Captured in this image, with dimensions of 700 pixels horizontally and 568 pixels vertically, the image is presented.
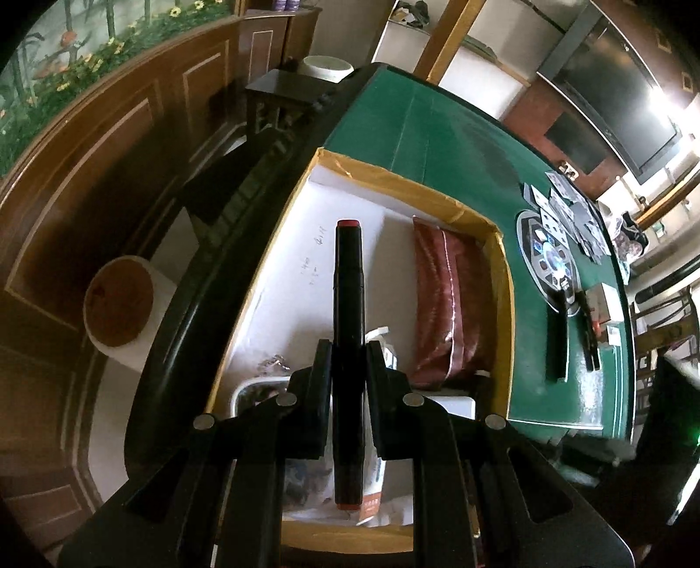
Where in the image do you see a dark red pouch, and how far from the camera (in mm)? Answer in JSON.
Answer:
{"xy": [446, 306], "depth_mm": 218}

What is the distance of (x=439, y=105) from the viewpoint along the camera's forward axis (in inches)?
17.79

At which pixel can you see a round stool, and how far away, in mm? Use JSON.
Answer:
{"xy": [118, 306], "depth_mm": 494}

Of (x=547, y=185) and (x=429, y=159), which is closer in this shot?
(x=429, y=159)

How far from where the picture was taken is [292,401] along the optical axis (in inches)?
3.14

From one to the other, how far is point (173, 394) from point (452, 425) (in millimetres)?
189

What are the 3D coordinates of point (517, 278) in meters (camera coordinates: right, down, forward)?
(0.224, -0.011, 0.303)

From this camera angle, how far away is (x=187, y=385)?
16.6 cm

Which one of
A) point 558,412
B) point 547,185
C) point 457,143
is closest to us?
point 558,412

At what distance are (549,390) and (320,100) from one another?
1.723 ft

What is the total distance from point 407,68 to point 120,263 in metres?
1.552

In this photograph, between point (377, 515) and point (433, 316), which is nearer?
point (377, 515)

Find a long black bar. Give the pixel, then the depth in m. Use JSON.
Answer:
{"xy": [557, 341], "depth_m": 0.283}

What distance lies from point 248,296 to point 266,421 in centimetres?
11.2

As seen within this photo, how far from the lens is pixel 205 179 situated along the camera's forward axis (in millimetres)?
583

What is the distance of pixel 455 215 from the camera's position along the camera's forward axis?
265mm

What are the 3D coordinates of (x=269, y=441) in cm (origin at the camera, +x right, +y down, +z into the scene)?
(-2.1, 4.1, 6.1)

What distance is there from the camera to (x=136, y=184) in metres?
0.663

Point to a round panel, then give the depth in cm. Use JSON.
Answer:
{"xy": [549, 258], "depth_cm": 34.6}

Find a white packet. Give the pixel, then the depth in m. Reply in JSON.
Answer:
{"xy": [376, 472], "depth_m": 0.146}

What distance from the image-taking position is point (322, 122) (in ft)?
1.028

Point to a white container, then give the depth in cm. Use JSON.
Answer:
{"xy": [252, 396], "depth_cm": 15.5}

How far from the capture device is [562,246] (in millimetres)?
378
